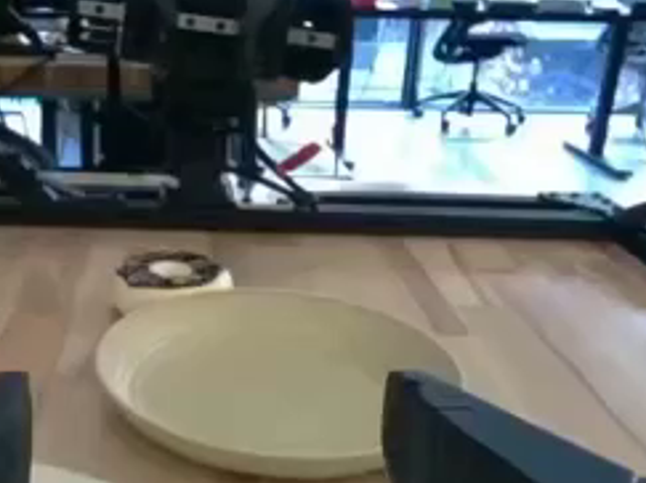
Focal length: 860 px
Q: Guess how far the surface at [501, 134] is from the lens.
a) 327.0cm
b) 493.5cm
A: b
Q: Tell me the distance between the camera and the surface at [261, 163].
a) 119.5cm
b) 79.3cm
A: b
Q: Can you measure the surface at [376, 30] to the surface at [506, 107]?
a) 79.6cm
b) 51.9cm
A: a
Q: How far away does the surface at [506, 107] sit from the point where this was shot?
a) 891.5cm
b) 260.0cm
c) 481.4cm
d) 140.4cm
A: c
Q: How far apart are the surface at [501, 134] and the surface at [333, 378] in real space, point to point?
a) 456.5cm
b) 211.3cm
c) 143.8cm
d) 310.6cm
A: a
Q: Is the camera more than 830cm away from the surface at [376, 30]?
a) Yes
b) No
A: b
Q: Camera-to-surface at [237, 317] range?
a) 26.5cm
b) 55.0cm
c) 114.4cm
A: b
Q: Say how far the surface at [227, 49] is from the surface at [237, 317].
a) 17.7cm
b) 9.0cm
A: a
